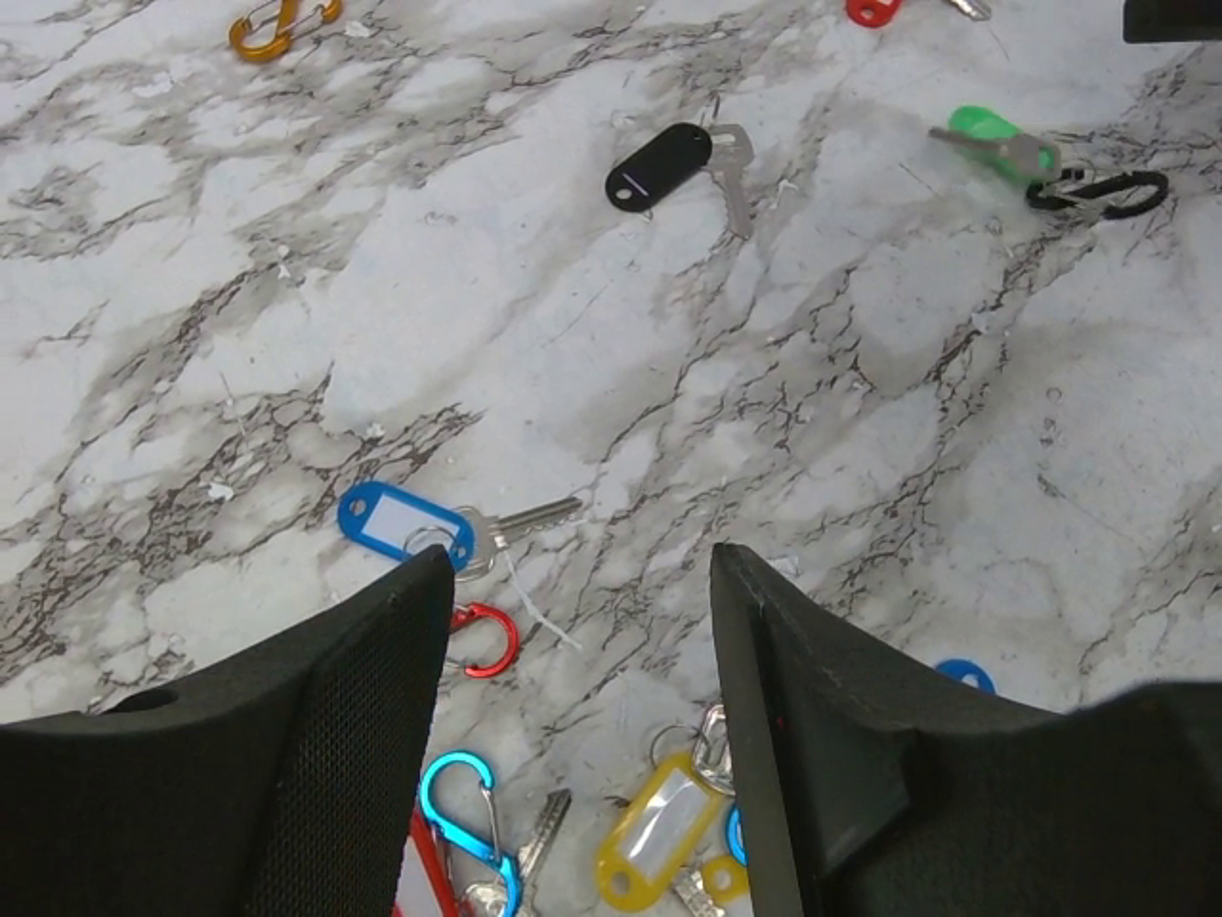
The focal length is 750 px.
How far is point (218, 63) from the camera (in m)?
0.309
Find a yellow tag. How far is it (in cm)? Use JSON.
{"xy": [642, 854], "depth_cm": 21.5}
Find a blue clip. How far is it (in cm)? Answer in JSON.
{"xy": [455, 835], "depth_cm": 21.9}
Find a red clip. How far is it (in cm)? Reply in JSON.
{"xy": [503, 619], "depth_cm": 23.7}
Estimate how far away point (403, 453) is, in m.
0.259
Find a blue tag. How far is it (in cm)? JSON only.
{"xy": [384, 516], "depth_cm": 25.0}
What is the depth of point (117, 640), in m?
0.239
